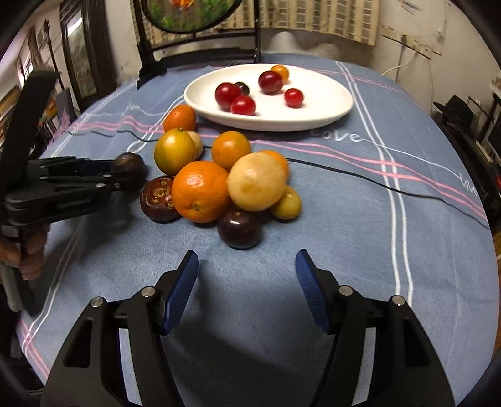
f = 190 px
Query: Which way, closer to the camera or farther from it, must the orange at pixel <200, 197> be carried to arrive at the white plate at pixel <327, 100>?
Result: farther
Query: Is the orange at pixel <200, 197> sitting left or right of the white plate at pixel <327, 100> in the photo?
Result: left
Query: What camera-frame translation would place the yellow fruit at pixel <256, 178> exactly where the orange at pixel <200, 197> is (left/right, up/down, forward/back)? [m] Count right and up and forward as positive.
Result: -0.04, -0.01, 0.01
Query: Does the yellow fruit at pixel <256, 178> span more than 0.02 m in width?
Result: Yes.
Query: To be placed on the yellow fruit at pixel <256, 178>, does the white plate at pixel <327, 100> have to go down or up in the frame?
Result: down
